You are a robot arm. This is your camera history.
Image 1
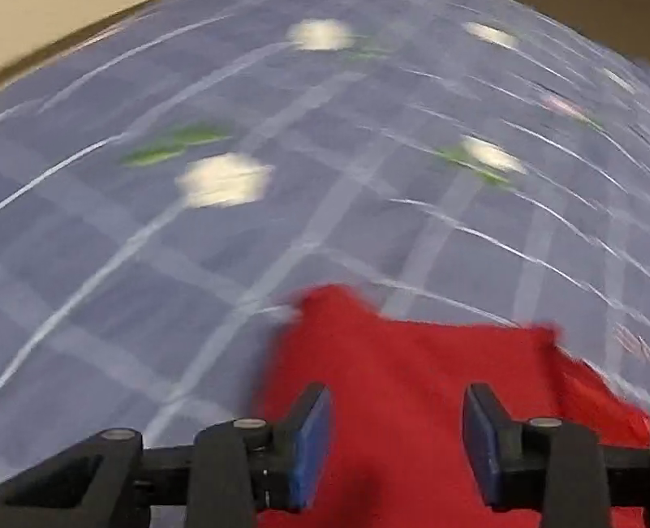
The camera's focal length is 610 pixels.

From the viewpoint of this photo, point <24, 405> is 22.0 cm away.
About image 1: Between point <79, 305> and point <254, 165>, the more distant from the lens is point <254, 165>.
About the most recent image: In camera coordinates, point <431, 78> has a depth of 54.4 cm.
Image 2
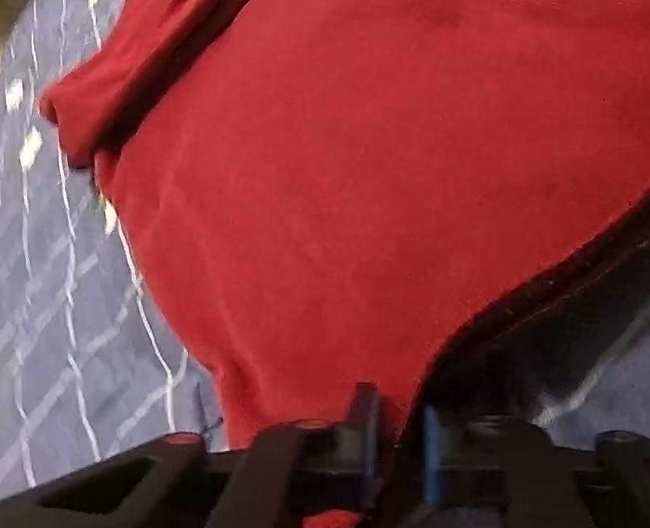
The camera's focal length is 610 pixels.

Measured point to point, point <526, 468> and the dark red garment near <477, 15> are 17.2 cm apart.
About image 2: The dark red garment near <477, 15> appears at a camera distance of 20.2 cm.
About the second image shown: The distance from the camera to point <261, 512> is 7.6 cm.
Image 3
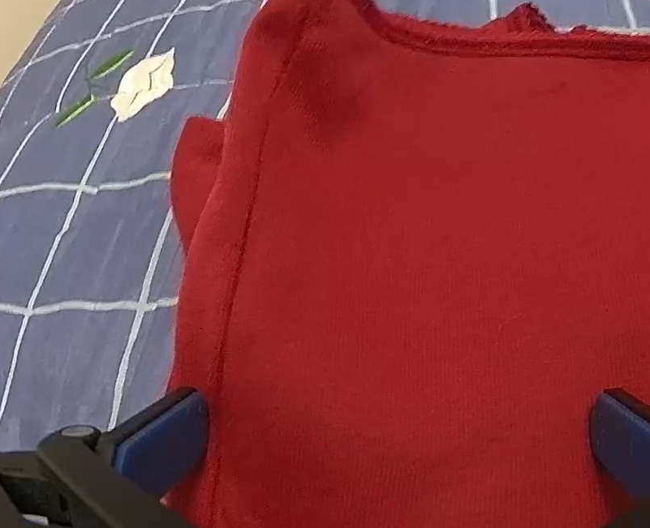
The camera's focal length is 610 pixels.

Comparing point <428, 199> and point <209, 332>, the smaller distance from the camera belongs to point <209, 332>.
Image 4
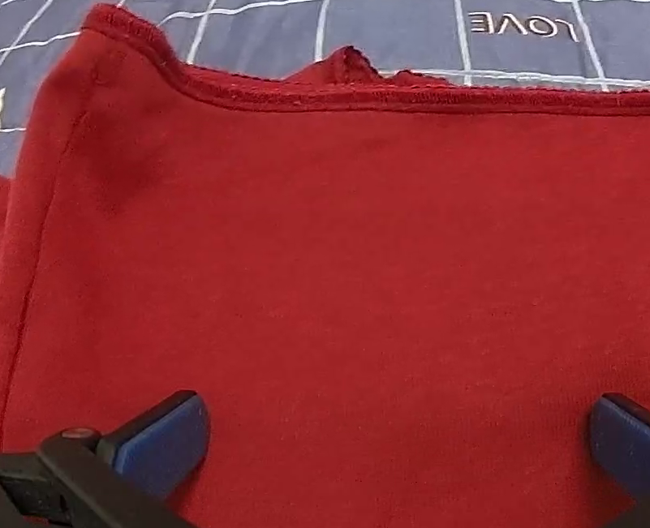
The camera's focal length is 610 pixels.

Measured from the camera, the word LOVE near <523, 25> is 27.8 cm away.
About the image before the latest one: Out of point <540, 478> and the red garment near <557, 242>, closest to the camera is point <540, 478>.
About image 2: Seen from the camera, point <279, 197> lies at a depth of 23.9 cm.
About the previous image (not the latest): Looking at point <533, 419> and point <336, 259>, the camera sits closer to point <533, 419>.
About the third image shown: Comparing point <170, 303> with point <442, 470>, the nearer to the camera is point <442, 470>.
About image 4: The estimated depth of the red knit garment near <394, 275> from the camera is 18.3 cm.
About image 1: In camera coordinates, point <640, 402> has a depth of 32.7 cm.
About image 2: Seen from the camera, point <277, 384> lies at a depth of 20.5 cm.
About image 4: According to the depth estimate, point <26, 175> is 16.6 cm from the camera.
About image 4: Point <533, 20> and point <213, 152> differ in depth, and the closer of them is point <213, 152>.
